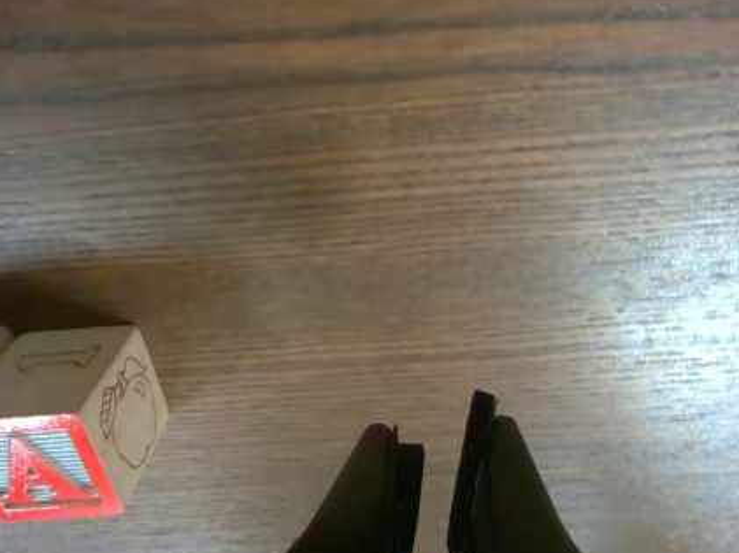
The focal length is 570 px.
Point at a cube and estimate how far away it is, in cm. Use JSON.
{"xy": [50, 430], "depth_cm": 11.3}
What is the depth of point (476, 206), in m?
0.125
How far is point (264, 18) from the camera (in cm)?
10.6
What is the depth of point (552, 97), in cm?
11.4
